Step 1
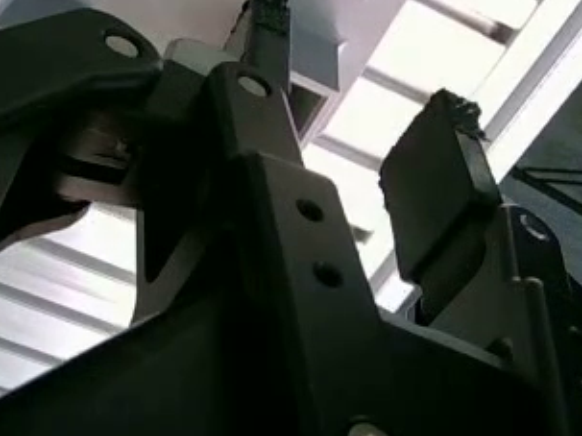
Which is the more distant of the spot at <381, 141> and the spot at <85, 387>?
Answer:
spot at <381, 141>
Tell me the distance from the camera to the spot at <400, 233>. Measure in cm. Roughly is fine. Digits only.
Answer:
15
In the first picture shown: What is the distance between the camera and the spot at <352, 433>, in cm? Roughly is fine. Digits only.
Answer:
7
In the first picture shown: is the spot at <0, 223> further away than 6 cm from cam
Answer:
Yep.
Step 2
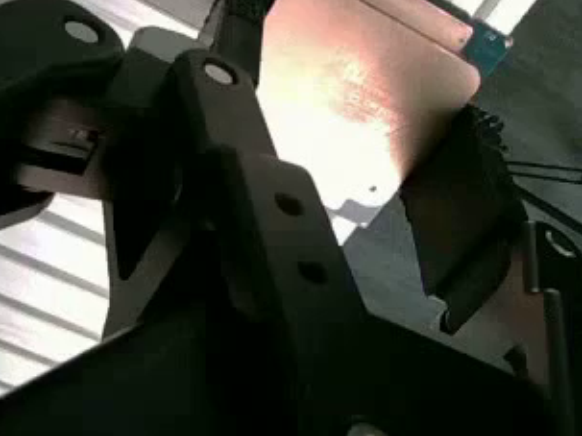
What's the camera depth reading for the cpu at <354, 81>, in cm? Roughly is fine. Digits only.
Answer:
14
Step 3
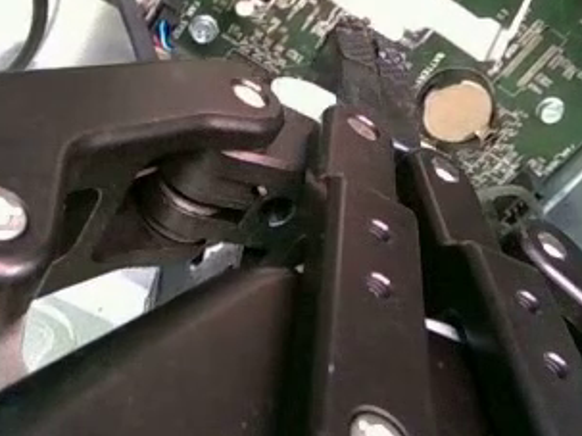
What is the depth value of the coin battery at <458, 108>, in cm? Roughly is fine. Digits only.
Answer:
21
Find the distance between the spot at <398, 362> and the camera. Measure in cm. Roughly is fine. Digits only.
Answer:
7
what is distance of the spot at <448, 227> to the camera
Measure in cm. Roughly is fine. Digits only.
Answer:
11
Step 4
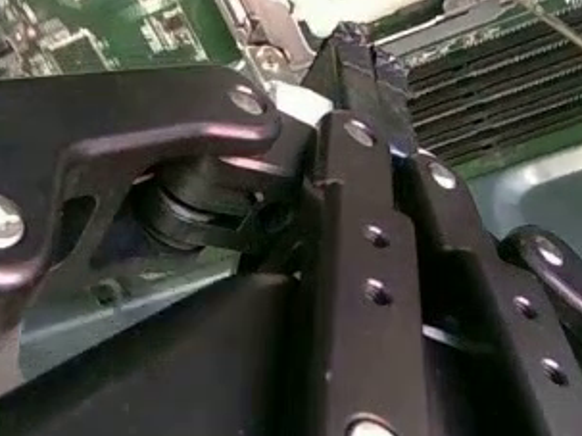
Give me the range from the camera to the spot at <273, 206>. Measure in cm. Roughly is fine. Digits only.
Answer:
11
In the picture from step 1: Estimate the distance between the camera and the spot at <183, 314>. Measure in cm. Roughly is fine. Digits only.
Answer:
8
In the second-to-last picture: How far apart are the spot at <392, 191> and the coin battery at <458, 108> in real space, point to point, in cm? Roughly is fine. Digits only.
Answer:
11
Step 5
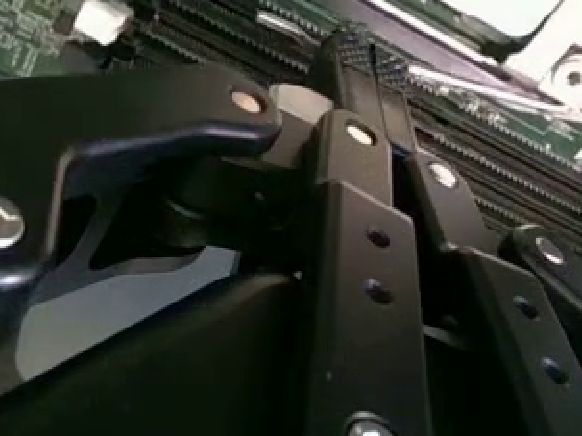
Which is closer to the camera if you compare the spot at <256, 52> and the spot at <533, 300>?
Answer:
spot at <533, 300>
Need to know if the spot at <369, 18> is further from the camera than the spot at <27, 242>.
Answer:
Yep.
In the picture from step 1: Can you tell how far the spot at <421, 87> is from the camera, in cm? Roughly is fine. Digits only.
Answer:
32
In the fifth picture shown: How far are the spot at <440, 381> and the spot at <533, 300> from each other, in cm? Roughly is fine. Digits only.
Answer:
2
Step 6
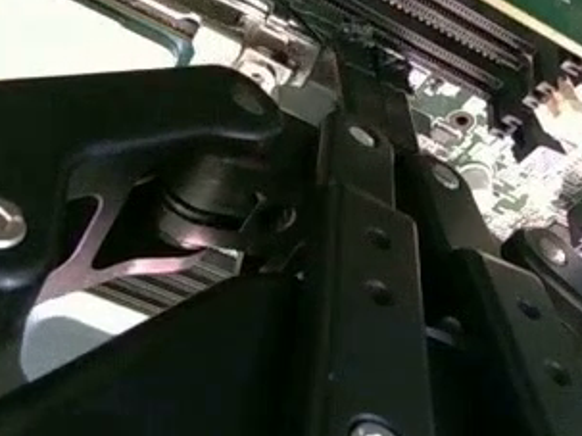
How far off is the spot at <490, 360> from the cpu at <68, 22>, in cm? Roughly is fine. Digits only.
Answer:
10
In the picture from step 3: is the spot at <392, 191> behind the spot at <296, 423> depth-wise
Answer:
Yep.
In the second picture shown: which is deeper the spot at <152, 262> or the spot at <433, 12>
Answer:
spot at <433, 12>
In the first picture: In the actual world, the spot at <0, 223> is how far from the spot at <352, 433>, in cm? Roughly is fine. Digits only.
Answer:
6
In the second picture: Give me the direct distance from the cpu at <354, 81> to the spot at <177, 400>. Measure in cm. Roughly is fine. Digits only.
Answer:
9
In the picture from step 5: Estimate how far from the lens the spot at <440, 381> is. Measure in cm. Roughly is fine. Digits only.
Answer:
9
